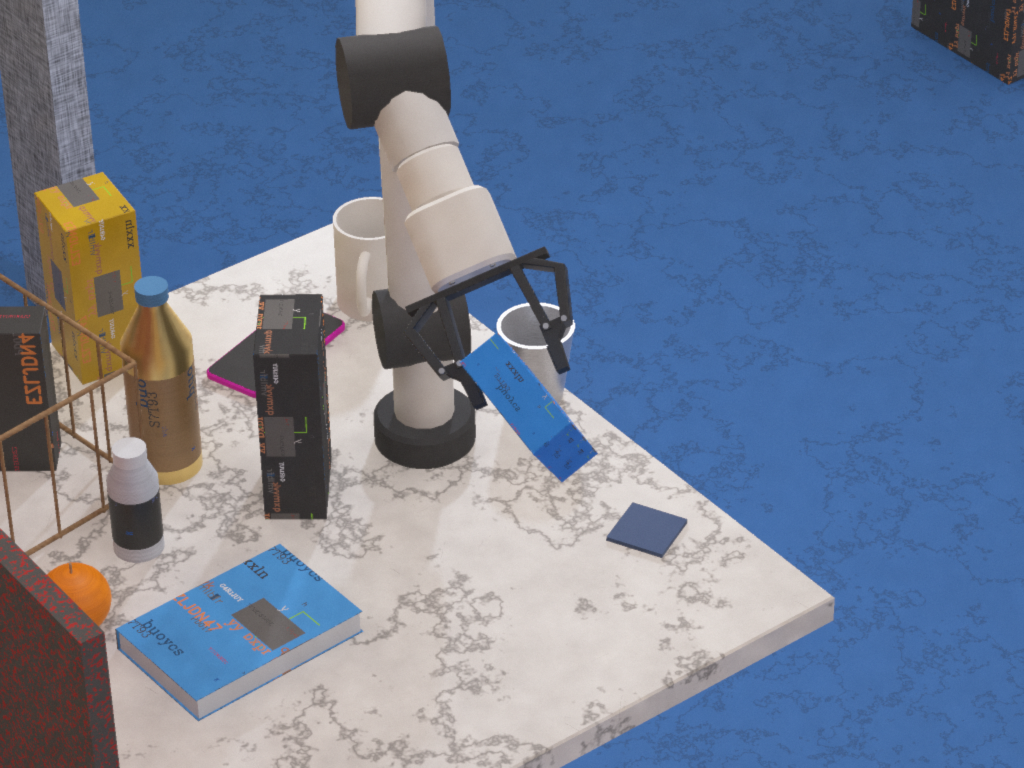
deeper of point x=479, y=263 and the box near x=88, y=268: box near x=88, y=268
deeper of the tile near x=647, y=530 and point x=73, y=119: point x=73, y=119
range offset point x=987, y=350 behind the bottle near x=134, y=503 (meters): 1.58
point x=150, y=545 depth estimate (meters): 2.98
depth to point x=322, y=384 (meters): 2.98
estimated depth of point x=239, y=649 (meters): 2.85
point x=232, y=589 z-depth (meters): 2.92
